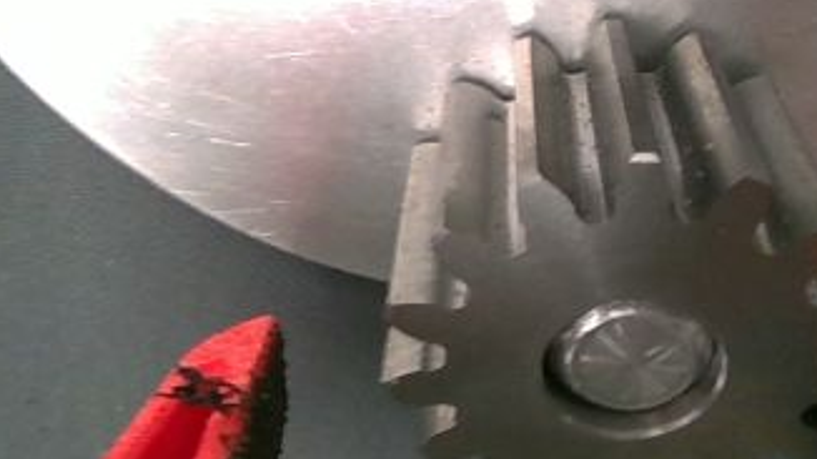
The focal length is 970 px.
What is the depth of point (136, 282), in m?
0.12
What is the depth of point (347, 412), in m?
0.13
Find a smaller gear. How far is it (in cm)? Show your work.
Location: (632, 292)
Edge pixels: (404, 399), (810, 174)
Apparent span = sqrt((810 - 404)^2 + (399 - 174)^2) = 464 px
Physical span ≈ 4.0 cm
Depth = focal length * physical span / apparent span = 970 * 4.0 / 464 = 8.4 cm
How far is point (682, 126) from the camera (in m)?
0.09
